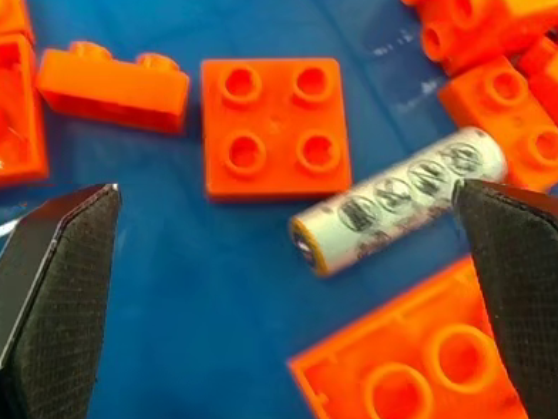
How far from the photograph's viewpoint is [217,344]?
0.115 m

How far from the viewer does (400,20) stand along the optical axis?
0.470 ft

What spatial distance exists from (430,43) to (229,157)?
2.37 inches

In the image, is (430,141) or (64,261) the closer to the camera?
(64,261)

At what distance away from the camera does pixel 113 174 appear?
119 millimetres

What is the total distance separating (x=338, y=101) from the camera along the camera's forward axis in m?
0.124

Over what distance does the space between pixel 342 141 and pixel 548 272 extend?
0.053 m

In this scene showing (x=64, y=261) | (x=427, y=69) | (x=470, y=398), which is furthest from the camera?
(x=427, y=69)

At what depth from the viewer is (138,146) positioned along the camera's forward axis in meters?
0.122

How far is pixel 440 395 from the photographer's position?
108 millimetres

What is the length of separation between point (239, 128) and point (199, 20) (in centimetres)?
3.3

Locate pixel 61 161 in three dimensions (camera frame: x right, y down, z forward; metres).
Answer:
(-0.047, -0.010, 0.118)

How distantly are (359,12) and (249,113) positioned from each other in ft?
0.146

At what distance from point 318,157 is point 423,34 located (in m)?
0.046

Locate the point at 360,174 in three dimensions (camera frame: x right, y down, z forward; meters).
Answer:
(0.018, -0.008, 0.133)

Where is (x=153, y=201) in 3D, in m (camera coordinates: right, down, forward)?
(-0.027, -0.002, 0.119)

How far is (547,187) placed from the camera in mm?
132

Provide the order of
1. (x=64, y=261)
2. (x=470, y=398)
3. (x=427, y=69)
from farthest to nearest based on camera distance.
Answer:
(x=427, y=69) > (x=470, y=398) > (x=64, y=261)

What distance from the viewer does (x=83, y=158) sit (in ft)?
0.388

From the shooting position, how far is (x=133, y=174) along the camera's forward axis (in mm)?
120

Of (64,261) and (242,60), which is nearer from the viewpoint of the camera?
(64,261)

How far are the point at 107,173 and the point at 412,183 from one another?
6.5 cm
